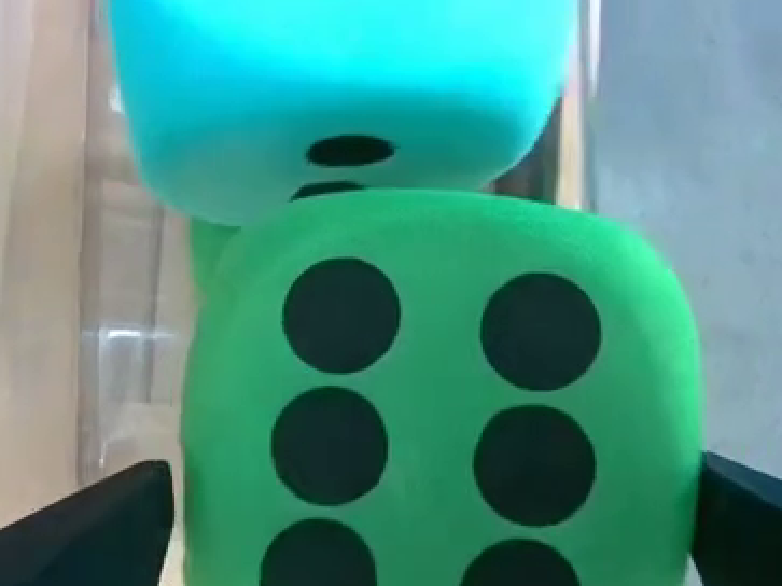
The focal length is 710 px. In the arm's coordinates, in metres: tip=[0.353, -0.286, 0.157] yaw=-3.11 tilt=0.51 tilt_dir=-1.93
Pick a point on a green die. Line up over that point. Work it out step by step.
Green die: pixel (444, 395)
Going straight down, the gripper lands at: (441, 500)
Error right in the image ≈ -0.002 m
Error up in the image ≈ 0.016 m
Image right, in the arm's axes = (cos(yaw), sin(yaw)) = (cos(-3.11), sin(-3.11)) = (-1.000, -0.032)
Image up, in the arm's axes = (-sin(yaw), cos(yaw)) = (0.032, -1.000)
Move = error right × image right + error up × image up = -0.002 × (-1.000, -0.032) + 0.016 × (0.032, -1.000) = (0.003, -0.016) m
New position = tip + move = (0.353, -0.286) + (0.003, -0.016) = (0.356, -0.302) m
Length of the move = √(0.003² + (-0.016)²) = 0.016 m
Lined up before the move (within 0.02 m)? 0.016 < 0.02, so yes
